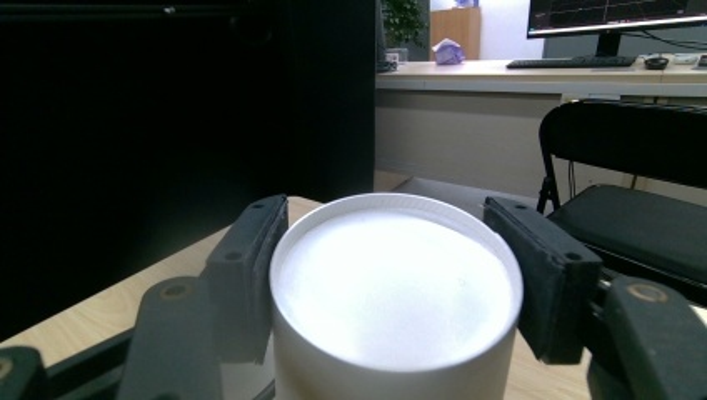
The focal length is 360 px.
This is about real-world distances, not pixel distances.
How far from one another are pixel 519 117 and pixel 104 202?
144.8cm

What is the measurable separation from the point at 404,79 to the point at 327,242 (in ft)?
5.371

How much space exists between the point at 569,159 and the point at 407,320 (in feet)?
3.233

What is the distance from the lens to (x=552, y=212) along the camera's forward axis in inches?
40.07

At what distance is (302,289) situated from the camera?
3.11 inches

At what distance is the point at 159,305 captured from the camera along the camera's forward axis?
62 mm

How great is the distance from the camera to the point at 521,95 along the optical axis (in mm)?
1340

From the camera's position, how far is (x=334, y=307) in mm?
75

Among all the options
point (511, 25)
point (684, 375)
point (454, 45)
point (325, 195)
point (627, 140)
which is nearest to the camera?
point (684, 375)

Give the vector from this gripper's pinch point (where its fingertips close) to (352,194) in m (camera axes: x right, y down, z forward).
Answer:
(-0.010, -0.029, 1.402)

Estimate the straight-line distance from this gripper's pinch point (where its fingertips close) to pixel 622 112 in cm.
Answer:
83.1

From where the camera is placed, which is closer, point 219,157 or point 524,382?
point 524,382

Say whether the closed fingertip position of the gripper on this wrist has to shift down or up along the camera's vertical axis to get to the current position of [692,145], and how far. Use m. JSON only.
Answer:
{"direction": "up", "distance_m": 0.107}

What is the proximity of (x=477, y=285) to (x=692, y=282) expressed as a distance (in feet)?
3.109

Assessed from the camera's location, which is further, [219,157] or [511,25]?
[511,25]

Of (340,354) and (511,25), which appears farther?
(511,25)

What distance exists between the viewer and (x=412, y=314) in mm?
74

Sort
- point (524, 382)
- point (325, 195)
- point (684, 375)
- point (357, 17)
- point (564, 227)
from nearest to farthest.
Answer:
point (684, 375), point (524, 382), point (564, 227), point (357, 17), point (325, 195)

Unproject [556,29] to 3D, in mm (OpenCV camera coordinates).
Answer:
(818, -687, 1449)

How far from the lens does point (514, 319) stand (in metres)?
0.070

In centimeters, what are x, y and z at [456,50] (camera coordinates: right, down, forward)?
(49.9, -72.1, 174.9)

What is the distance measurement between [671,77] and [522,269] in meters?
1.399

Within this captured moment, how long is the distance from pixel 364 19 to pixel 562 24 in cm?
80.8

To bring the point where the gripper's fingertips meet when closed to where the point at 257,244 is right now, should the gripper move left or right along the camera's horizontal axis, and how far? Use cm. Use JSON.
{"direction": "left", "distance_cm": 2.9}

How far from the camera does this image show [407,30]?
355.8 centimetres

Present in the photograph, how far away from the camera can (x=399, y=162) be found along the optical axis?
1.804 meters

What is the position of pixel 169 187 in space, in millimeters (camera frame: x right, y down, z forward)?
(-622, -41, 1223)
